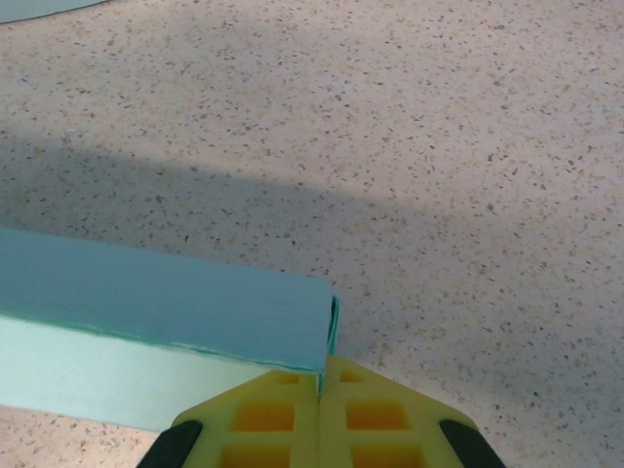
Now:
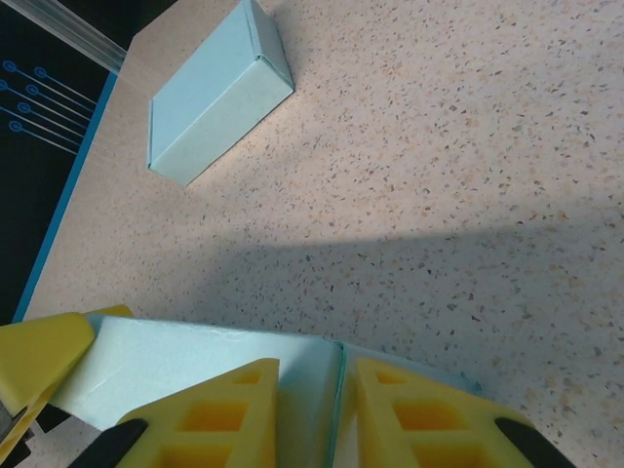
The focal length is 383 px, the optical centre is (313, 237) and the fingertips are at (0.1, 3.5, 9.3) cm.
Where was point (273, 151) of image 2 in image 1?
[120, 52]
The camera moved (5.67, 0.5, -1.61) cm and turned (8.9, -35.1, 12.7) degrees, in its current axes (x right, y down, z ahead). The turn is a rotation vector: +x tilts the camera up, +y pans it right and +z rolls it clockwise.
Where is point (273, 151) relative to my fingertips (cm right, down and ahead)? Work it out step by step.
Match in image 1: (120, 52)
Lens distortion: small
Corrected for the turn = (120, 52) rotated by (-8.9, 35.1, -12.7) degrees = (347, 153)
Disparity in x = 347 − 273 = 74 px
Pixels from centre = 347 − 313 = 34 px
Depth = (focal length × move right − pixels from centre × move ahead) / disparity = (383 × 5.67 − 34 × (-1.61)) / 74 = (2171.61 − (-54.74)) / 74 = 2226.35 / 74 = 30.1 cm
Right of the camera = (x − centre x) × depth / focal length = (273 − 313) × 30.1 / 383 = -3.1 cm
Down from the camera = (y − centre y) × depth / focal length = (151 − 237) × 30.1 / 383 = -6.8 cm
From the fingertips = (right, down, depth) − fingertips = (-3.1, -6.8, 30.1) − (0.1, 3.5, 9.3) = (-3.2, -10.3, 20.8) cm
Between the fingers? no
